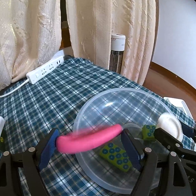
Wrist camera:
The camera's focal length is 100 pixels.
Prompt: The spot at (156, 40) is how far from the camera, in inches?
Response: I'd estimate 66.9 in.

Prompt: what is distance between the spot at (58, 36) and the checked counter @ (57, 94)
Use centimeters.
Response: roughly 23.5 cm

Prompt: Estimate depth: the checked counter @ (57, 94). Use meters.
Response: 0.265 m, roughly.

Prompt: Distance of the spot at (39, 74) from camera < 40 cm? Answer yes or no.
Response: yes

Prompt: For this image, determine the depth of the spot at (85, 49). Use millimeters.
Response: Close to 502 mm.

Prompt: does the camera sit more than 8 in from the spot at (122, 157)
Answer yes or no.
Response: no

